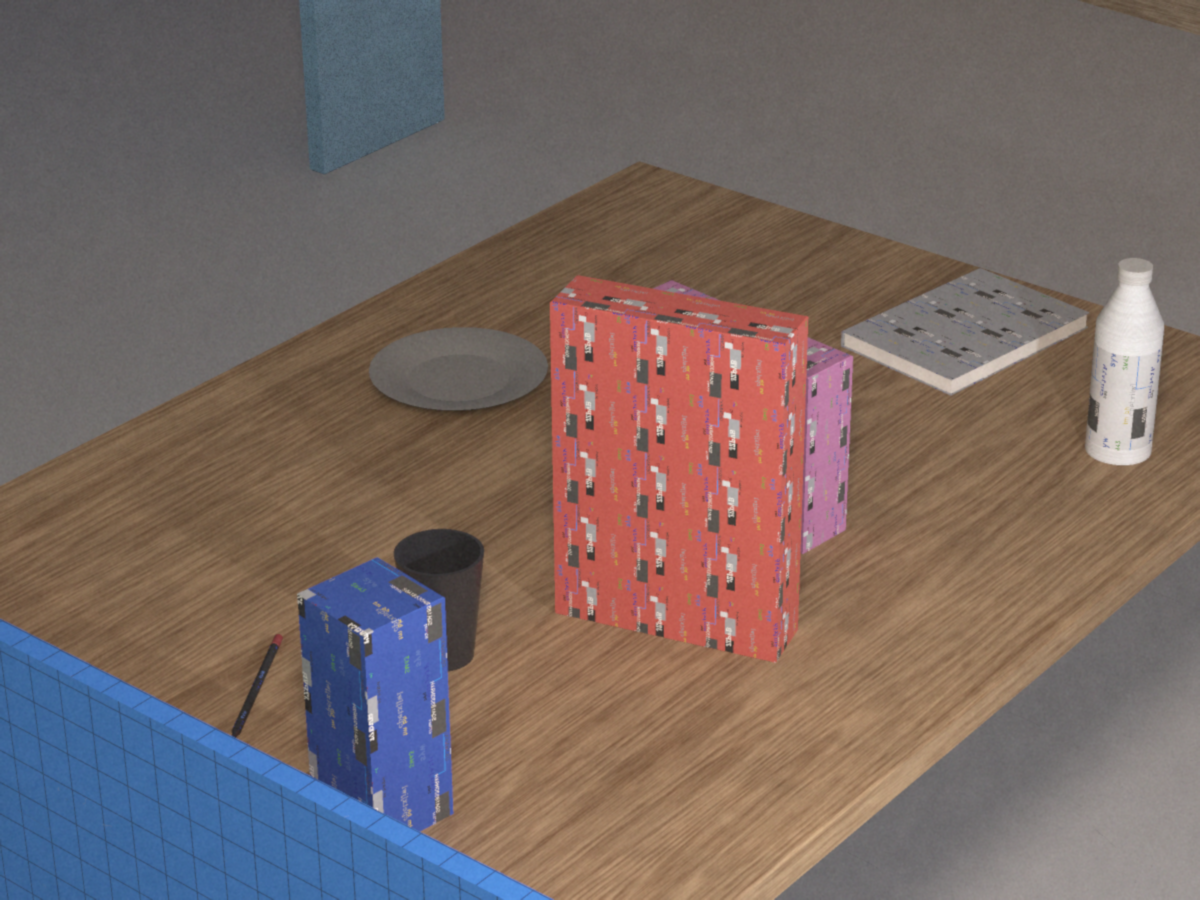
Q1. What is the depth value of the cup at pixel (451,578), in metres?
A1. About 2.18 metres

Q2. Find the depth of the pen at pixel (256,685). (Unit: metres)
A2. About 2.21 metres

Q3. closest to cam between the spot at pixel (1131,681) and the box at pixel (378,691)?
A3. The box at pixel (378,691)

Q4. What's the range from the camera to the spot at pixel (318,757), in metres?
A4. About 2.04 metres

